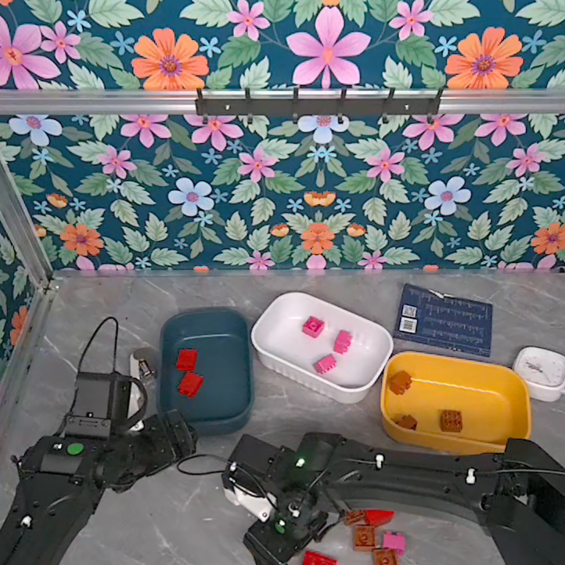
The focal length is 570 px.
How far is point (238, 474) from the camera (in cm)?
69.1
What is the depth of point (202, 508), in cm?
90.7
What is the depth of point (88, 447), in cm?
58.3
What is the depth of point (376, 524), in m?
0.875
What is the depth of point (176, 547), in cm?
86.6
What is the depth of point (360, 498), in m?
0.576
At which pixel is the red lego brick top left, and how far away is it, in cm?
(190, 387), 103.4 cm
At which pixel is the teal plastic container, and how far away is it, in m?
(224, 386), 1.034 m
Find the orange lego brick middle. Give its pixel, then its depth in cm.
(364, 539), 86.4 cm
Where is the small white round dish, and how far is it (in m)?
(546, 372), 1.024 m
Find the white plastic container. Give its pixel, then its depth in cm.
(350, 370), 106.4 cm
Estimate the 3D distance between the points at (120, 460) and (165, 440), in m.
0.117
